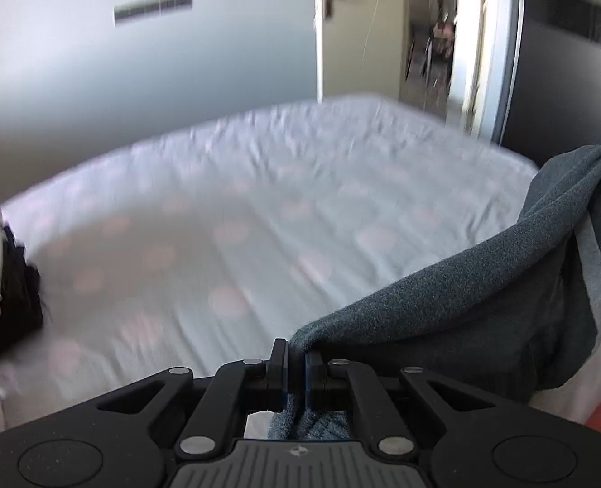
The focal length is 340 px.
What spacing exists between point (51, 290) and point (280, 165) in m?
0.628

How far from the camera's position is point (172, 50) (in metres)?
1.547

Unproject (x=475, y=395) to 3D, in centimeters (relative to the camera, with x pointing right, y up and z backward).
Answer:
(4.7, -3.9, -7.4)

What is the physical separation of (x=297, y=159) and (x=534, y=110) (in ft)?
5.356

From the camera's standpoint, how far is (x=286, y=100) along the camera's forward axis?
202.9 centimetres

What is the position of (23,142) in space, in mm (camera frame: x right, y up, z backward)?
(-1513, 590, -1329)

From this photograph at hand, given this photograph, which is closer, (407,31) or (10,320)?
(10,320)

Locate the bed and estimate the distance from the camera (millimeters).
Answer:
[250, 217], 691 millimeters

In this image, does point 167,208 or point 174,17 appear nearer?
point 167,208

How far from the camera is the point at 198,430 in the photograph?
0.204ft

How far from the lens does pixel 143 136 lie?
5.625ft

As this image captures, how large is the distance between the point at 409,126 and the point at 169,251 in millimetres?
925

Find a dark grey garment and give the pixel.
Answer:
(477, 308)

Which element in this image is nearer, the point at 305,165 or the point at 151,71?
the point at 305,165

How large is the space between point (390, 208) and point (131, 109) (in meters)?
1.589

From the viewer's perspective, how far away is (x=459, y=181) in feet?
2.643

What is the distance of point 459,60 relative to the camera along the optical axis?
2.730 meters

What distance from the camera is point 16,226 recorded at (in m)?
0.730

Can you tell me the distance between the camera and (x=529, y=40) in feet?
4.427
